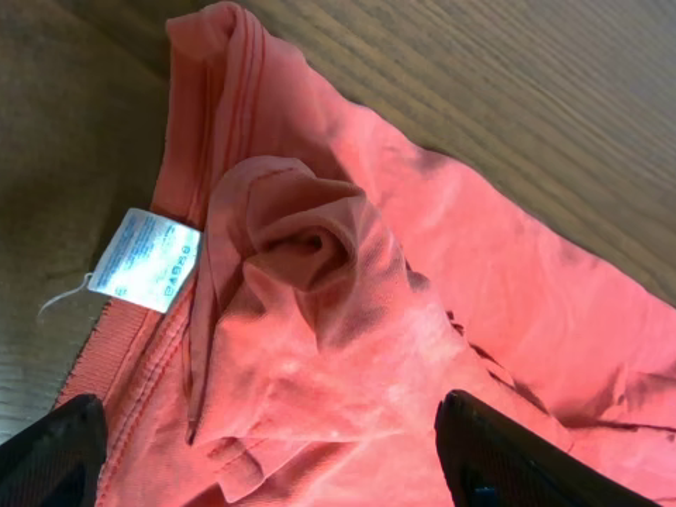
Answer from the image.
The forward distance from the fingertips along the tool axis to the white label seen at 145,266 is 70 mm.
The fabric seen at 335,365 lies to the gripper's right.
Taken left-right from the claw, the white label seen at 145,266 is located 43 mm to the left.
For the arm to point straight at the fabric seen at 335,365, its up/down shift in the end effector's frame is 31 mm down.
